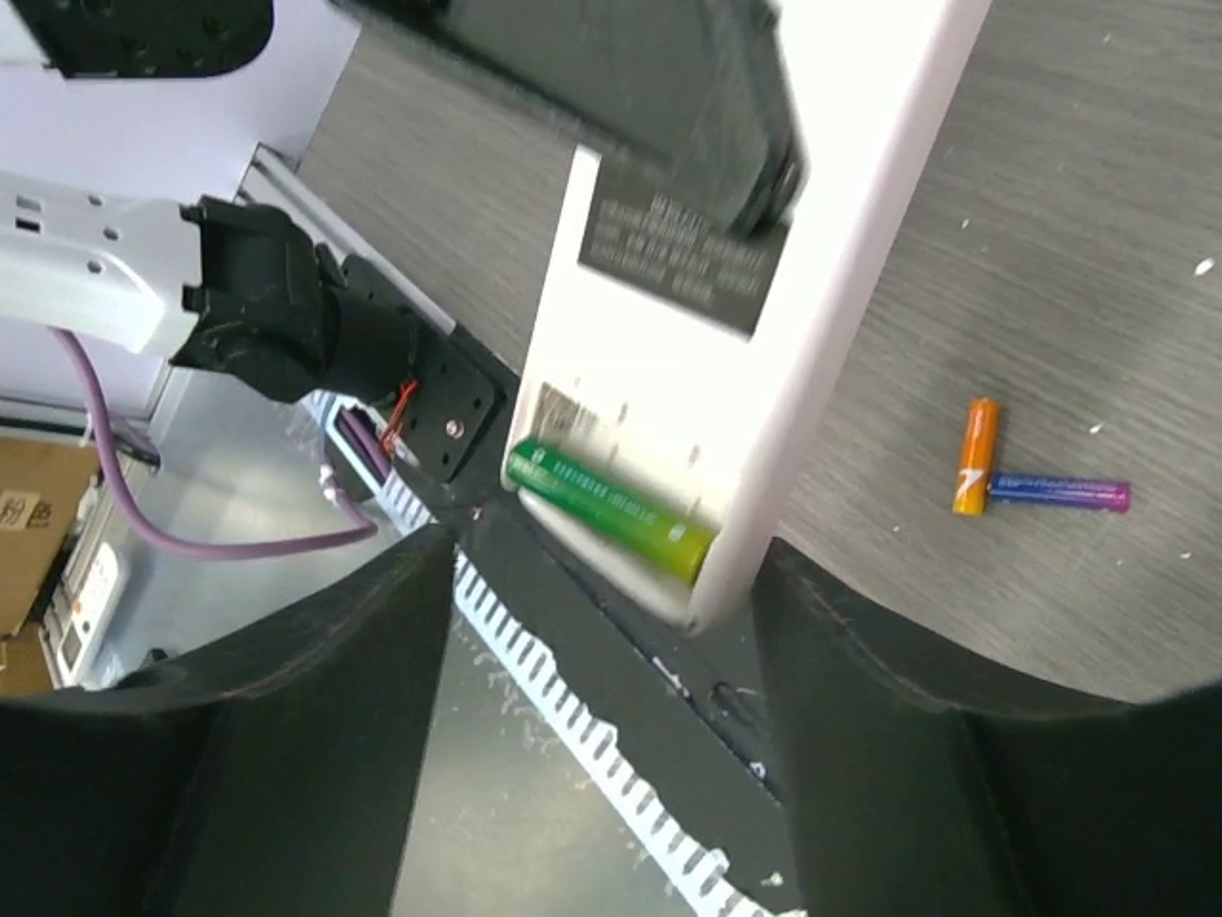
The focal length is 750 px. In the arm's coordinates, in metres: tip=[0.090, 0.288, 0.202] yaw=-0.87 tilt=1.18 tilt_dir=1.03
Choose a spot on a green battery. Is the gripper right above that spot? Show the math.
Green battery: pixel (625, 516)
Spot straight below the gripper: (600, 548)
Gap right in the image ≈ 0.020 m
Gap up in the image ≈ 0.003 m
Image right, in the arm's axes = (cos(yaw), sin(yaw)) = (cos(-0.87), sin(-0.87)) = (0.645, -0.764)
Image up, in the arm's axes = (-sin(yaw), cos(yaw)) = (0.764, 0.645)
Move = gap right × image right + gap up × image up = 0.020 × (0.645, -0.764) + 0.003 × (0.764, 0.645) = (0.015, -0.013) m
Target = tip + move = (0.090, 0.288) + (0.015, -0.013) = (0.105, 0.275) m
Length of the move = √(0.015² + (-0.013)²) = 0.01985 m
Lined up (within 0.02 m)? 0.01985 < 0.02, so yes
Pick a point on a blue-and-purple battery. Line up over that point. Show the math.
Blue-and-purple battery: pixel (1007, 488)
Spot straight below the gripper: (600, 548)
Gap right in the image ≈ 0.043 m
Gap up in the image ≈ 0.029 m
Image right, in the arm's axes = (cos(yaw), sin(yaw)) = (cos(-0.87), sin(-0.87)) = (0.645, -0.764)
Image up, in the arm's axes = (-sin(yaw), cos(yaw)) = (0.764, 0.645)
Move = gap right × image right + gap up × image up = 0.043 × (0.645, -0.764) + 0.029 × (0.764, 0.645) = (0.050, -0.014) m
Target = tip + move = (0.090, 0.288) + (0.050, -0.014) = (0.140, 0.274) m
Length of the move = √(0.050² + (-0.014)²) = 0.052 m
Lined up already (within 0.02 m)? 0.052 ≥ 0.02, so no
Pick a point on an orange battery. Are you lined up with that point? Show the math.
Orange battery: pixel (986, 411)
Spot straight below the gripper: (600, 548)
Gap right in the image ≈ 0.039 m
Gap up in the image ≈ 0.057 m
Image right, in the arm's axes = (cos(yaw), sin(yaw)) = (cos(-0.87), sin(-0.87)) = (0.645, -0.764)
Image up, in the arm's axes = (-sin(yaw), cos(yaw)) = (0.764, 0.645)
Move = gap right × image right + gap up × image up = 0.039 × (0.645, -0.764) + 0.057 × (0.764, 0.645) = (0.069, 0.007) m
Target = tip + move = (0.090, 0.288) + (0.069, 0.007) = (0.159, 0.295) m
Length of the move = √(0.069² + 0.007²) = 0.069 m
Lined up (within 0.02 m)? 0.069 ≥ 0.02, so no
